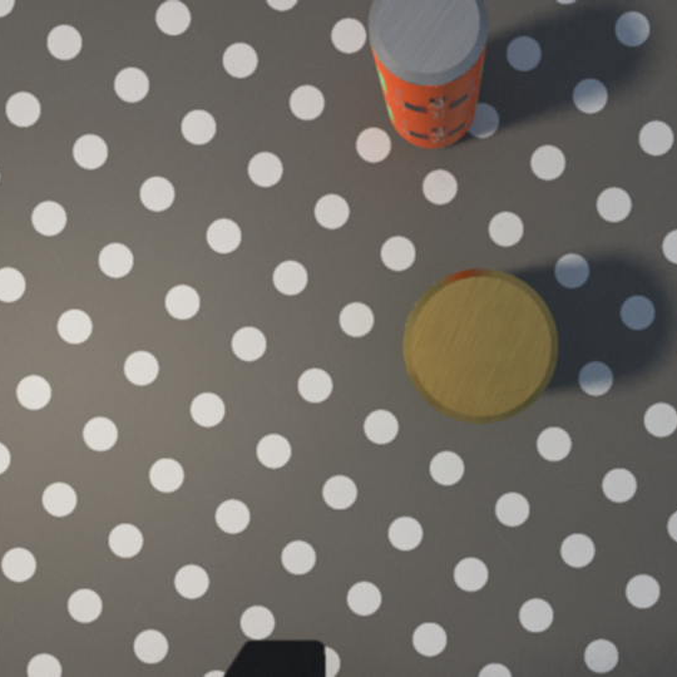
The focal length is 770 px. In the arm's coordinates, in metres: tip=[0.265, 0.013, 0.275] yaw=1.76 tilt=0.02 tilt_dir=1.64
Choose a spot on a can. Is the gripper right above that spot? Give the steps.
Can: pixel (480, 346)
Spot straight below the gripper: (462, 412)
Gap right in the image ≈ 0.005 m
Gap up in the image ≈ 0.044 m
Image right, in the arm's axes = (cos(yaw), sin(yaw)) = (cos(1.76), sin(1.76)) = (-0.188, 0.982)
Image up, in the arm's axes = (-sin(yaw), cos(yaw)) = (-0.982, -0.188)
Move = gap right × image right + gap up × image up = 0.005 × (-0.188, 0.982) + 0.044 × (-0.982, -0.188) = (-0.044, -0.003) m
Goal = tip + move = (0.265, 0.013) + (-0.044, -0.003) = (0.221, 0.010) m
Distance to move = √((-0.044)² + (-0.003)²) = 0.044 m
Lined up (within 0.02 m)? 0.044 ≥ 0.02, so no
